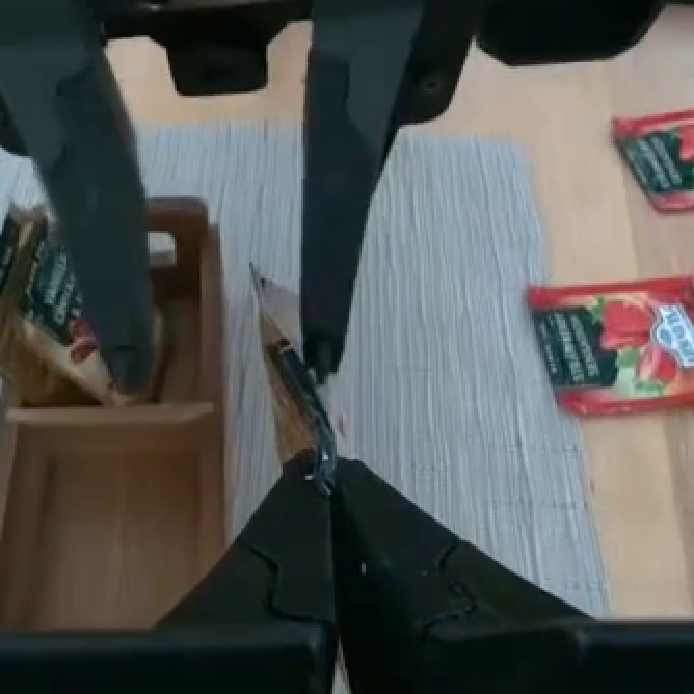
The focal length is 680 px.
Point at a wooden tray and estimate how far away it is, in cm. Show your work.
Pixel: (104, 516)
Opposite edges: (5, 415), (223, 415)
Size in pixels = 223 - 5 = 218 px
Physical size ≈ 7.4 cm
Distance = focal length * physical size / size in pixels = 680 * 7.4 / 218 = 23.1 cm
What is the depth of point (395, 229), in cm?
33.5
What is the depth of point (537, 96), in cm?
38.5
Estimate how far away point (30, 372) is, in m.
0.230
